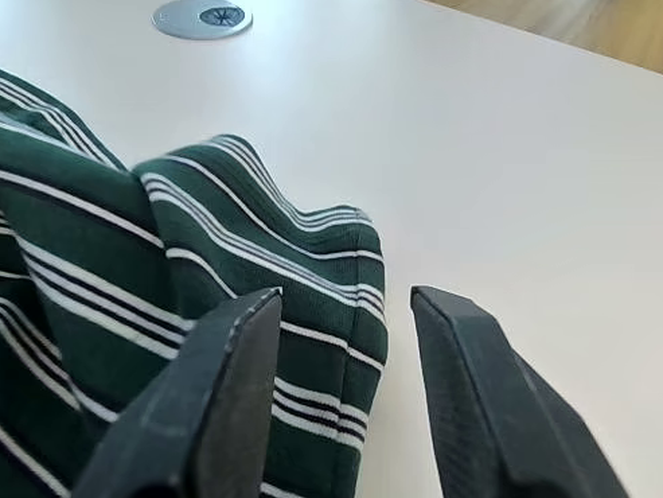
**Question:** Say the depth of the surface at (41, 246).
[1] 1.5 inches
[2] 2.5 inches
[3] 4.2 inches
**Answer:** [3]

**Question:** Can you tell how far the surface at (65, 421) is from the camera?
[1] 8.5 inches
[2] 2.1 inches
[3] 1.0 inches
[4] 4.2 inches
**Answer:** [4]

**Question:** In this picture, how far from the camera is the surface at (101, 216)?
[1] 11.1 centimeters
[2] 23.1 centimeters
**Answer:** [1]

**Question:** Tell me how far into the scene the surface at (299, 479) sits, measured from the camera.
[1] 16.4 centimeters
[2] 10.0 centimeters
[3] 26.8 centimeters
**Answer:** [2]

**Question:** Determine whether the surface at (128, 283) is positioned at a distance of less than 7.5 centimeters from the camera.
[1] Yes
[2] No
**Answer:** [2]

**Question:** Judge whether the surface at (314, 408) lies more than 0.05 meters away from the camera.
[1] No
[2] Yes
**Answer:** [2]

